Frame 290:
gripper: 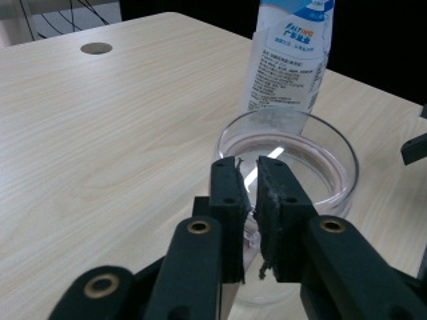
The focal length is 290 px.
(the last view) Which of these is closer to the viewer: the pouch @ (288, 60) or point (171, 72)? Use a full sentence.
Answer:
In the depth comparison of the pouch @ (288, 60) and point (171, 72), the closer one is the pouch @ (288, 60).
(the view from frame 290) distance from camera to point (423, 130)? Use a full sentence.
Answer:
Relative to the camera, point (423, 130) sits at a depth of 37.1 centimeters.
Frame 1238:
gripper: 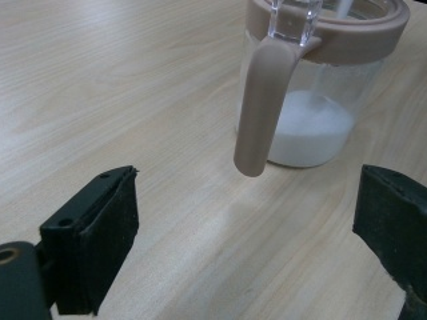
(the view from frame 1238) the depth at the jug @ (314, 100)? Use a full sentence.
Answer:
The camera depth at the jug @ (314, 100) is 15.0 centimeters.
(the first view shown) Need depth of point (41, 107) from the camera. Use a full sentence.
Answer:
In camera coordinates, point (41, 107) has a depth of 34.4 centimeters.
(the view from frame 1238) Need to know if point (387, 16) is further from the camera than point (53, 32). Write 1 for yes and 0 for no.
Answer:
0
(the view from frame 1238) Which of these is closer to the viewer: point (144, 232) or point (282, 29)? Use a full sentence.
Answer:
Between point (144, 232) and point (282, 29), the one that comes first in depth is point (282, 29).
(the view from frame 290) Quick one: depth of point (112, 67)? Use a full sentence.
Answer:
The camera sees point (112, 67) at a depth of 43.2 centimeters.
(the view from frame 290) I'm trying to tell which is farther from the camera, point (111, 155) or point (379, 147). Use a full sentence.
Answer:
Out of point (111, 155) and point (379, 147), the one further from the camera is point (379, 147).
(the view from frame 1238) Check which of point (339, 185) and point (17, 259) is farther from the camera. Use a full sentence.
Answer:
Seen from the camera, of point (339, 185) and point (17, 259) the further one is point (339, 185).
